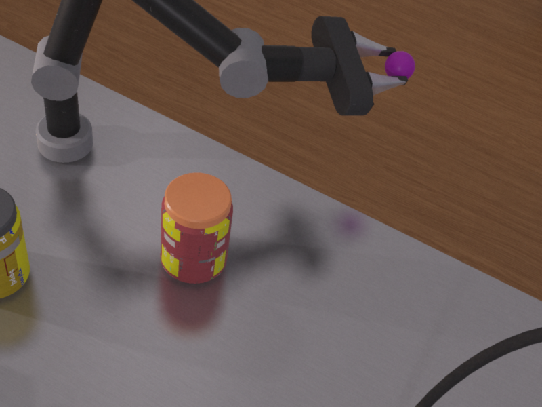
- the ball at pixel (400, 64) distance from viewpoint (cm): 102.4
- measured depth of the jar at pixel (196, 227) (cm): 89.3
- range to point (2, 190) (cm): 88.2
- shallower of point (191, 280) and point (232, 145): point (191, 280)
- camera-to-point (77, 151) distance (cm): 107.3
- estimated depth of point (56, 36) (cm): 94.7
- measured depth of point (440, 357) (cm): 94.8
